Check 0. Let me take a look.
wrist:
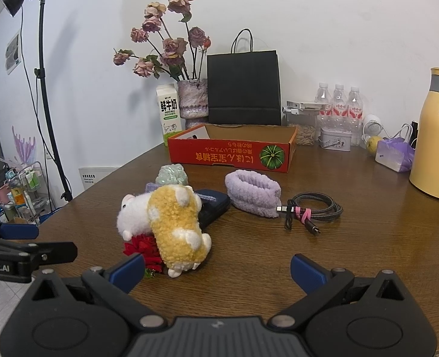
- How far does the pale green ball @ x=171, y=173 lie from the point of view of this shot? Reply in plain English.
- It's about 42.8 centimeters away.
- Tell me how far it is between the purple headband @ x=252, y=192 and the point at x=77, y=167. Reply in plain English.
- Best guess: 136.2 centimeters.
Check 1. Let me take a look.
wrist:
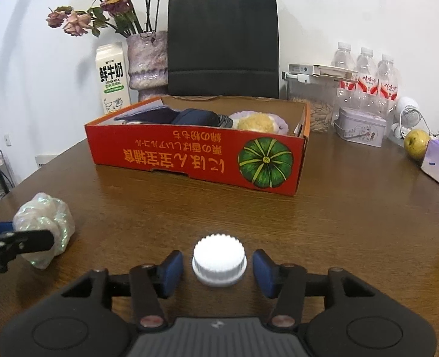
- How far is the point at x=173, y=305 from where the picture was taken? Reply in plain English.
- It's 13.3 centimeters away.
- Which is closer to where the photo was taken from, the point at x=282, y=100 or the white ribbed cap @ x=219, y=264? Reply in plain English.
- Pretty sure it's the white ribbed cap @ x=219, y=264.
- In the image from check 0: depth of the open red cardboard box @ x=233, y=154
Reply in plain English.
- Roughly 54.0 centimeters from the viewpoint.
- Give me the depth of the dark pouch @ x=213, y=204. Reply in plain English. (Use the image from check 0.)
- Its depth is about 34.5 centimeters.
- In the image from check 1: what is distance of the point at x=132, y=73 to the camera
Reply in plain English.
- The point at x=132, y=73 sits about 48.1 centimeters away.
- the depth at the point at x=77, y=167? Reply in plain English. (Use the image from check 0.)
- About 126.6 centimeters from the camera.
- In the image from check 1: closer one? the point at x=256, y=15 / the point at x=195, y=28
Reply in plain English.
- Pretty sure it's the point at x=256, y=15.
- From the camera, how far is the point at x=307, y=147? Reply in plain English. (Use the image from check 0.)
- Maybe 70.3 centimeters.
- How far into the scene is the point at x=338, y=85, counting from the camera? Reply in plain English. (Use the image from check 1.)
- The depth is 39.1 centimeters.
